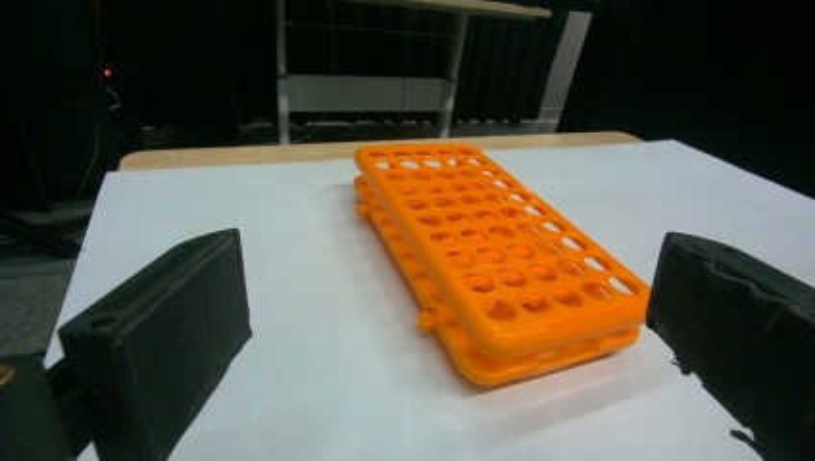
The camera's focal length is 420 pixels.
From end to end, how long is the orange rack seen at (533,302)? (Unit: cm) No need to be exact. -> 22 centimeters
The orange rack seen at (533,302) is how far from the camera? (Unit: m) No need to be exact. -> 0.24 meters
